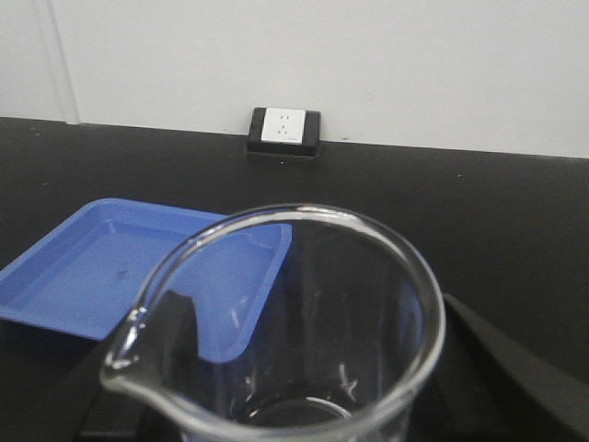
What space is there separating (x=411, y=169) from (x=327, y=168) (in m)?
0.167

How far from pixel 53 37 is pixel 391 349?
3.622 feet

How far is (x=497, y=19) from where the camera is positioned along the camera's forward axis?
0.856 meters

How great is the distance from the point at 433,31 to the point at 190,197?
55.8cm

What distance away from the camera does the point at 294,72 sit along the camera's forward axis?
95.7 cm

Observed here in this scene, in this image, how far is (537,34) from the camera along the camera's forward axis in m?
0.858

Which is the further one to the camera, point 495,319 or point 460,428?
point 495,319

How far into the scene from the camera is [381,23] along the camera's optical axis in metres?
0.886

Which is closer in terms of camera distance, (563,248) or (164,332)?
(164,332)

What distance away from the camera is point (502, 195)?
2.685 ft

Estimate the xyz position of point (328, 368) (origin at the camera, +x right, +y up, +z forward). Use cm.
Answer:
(0.9, -4.5, 12.6)

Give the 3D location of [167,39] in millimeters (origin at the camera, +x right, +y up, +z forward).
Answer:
(-266, 351, 959)

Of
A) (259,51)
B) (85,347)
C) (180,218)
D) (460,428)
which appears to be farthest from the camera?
(259,51)

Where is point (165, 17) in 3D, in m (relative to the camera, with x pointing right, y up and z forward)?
(-0.263, 0.388, 0.937)

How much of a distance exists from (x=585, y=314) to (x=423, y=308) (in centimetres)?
58.0

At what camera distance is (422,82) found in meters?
0.931

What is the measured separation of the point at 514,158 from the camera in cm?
95.2

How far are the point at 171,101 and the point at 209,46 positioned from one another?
15.7 cm

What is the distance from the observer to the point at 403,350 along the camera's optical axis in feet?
0.351

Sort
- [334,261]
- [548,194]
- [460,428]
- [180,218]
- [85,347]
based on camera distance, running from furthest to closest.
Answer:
[548,194] > [180,218] > [85,347] > [334,261] > [460,428]

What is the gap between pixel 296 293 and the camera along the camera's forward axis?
0.130m

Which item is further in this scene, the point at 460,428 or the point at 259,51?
the point at 259,51

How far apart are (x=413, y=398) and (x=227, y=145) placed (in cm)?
92.6
